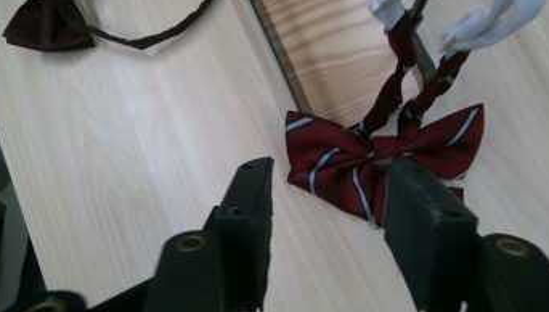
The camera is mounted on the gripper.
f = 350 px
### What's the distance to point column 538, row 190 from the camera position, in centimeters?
24.5 centimeters

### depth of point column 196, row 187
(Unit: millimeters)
271 millimeters

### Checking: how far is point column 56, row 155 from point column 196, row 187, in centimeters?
11.6 centimeters

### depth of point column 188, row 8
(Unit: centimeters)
29.0 centimeters

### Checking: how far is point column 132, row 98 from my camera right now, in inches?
11.2 inches

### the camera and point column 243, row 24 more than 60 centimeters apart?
no

